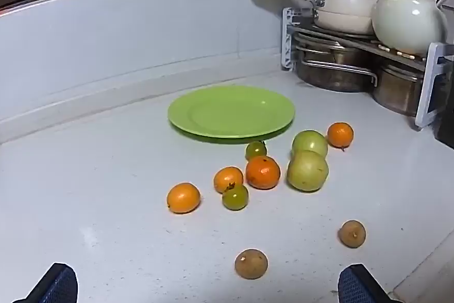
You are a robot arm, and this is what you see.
The orange fruit at [261, 169] or the small round brown fruit at [250, 264], which one's closer?
=> The small round brown fruit
Let's figure out how wide the orange fruit at [261, 169] is. (Unit: centimeters)
=> 4.2 cm
Give me the range from the camera to the green plate at [232, 113]. (Unit: centimeters)
=> 56.1 cm
